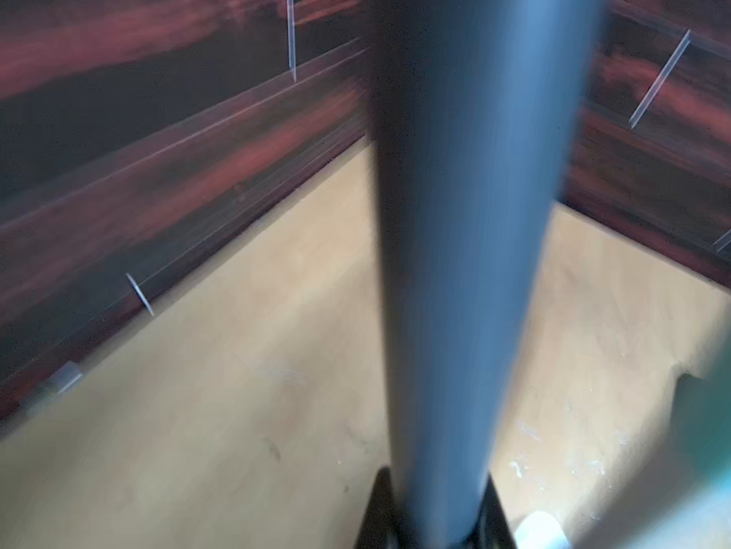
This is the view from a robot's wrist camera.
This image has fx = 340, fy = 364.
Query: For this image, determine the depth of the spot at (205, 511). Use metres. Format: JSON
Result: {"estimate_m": 0.290}
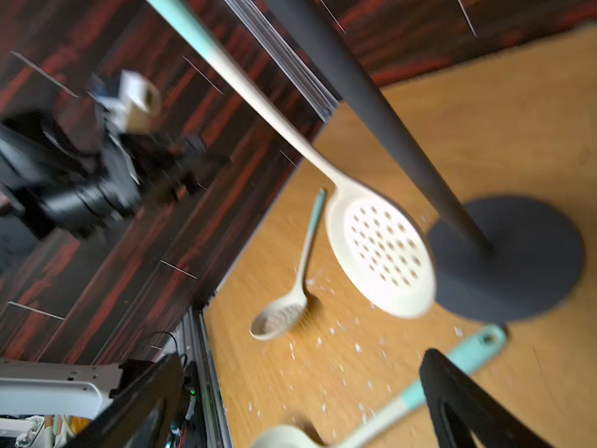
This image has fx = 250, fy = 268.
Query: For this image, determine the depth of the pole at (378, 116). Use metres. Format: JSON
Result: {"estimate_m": 0.159}
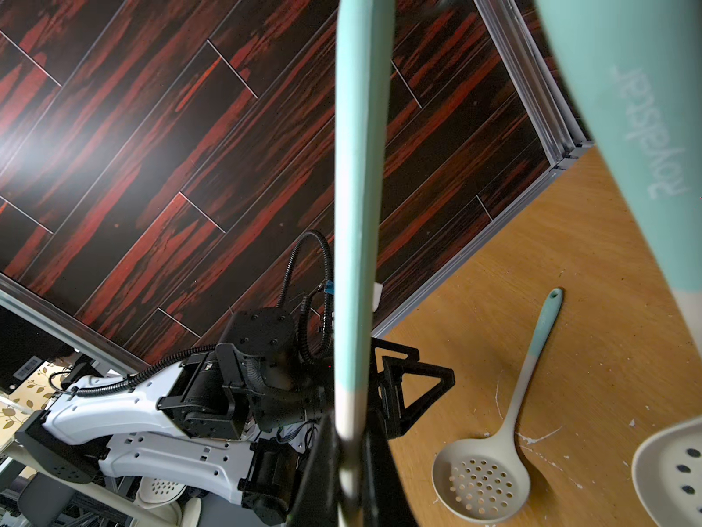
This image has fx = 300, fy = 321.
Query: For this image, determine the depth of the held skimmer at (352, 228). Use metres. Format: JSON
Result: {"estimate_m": 0.058}
